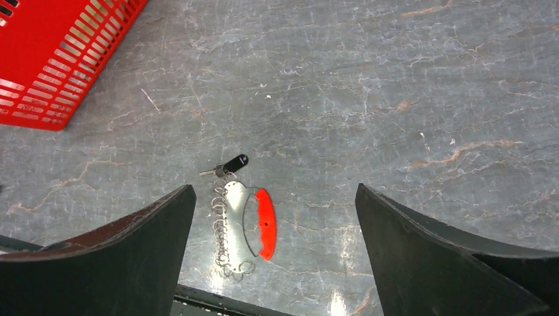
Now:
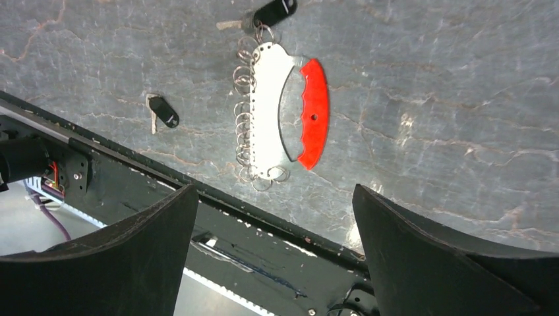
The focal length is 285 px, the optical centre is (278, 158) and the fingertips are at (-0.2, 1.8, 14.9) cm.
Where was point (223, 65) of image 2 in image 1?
[204, 197]
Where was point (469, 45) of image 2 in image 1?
[343, 173]
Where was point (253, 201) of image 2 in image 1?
[229, 294]
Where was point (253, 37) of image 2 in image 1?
[223, 179]
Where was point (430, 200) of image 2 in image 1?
[348, 267]
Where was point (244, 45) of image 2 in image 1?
[218, 184]
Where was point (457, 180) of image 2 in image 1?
[359, 251]
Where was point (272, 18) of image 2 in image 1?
[235, 167]
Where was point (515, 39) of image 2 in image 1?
[363, 169]
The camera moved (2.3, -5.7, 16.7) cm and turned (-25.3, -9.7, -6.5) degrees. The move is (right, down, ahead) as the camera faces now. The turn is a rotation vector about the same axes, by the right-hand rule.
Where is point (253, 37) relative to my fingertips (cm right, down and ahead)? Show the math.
Match in image 1: (223, 179)
Lens distortion: small
Without the rotation = (223, 179) rotated by (25.3, 9.7, 6.5) degrees = (276, 45)
Disparity in x = 276 - 253 = 23 px
Pixels from centre = 276 - 278 = -2 px
Depth = (focal length * move right - pixels from centre * move ahead) / disparity = (285 * 2.3 - (-2) * 16.7) / 23 = (655.5 - (-33.4)) / 23 = 688.9 / 23 = 30.0 cm
Right of the camera = (x - centre x) * depth / focal length = (253 - 278) * 30.0 / 285 = -2.6 cm
Down from the camera = (y - centre y) * depth / focal length = (37 - 158) * 30.0 / 285 = -12.7 cm
From the fingertips = (right, down, depth) - fingertips = (-2.6, -12.7, 30.0) - (-0.2, 1.8, 14.9) = (-2.4, -14.5, 15.1) cm
Between the fingers? no
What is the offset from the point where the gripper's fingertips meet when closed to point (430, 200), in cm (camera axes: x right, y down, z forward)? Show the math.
Match in image 1: (348, 267)
Lens distortion: small
Without the rotation = (348, 267) rotated by (25.3, 9.7, 6.5) degrees = (390, 148)
Disparity in y = 148 - 200 = -52 px
Pixels from centre = 148 - 158 = -10 px
Depth = (focal length * move down - pixels from centre * move ahead) / disparity = (285 * (-5.7) - (-10) * 16.7) / (-52) = (-1624.5 - (-167)) / (-52) = -1457.5 / (-52) = 28.0 cm
Right of the camera = (x - centre x) * depth / focal length = (430 - 278) * 28.0 / 285 = 14.9 cm
Down from the camera = (y - centre y) * depth / focal length = (200 - 158) * 28.0 / 285 = 4.1 cm
From the fingertips = (right, down, depth) - fingertips = (14.9, 4.1, 28.0) - (-0.2, 1.8, 14.9) = (15.1, 2.3, 13.1) cm
Between the fingers? no
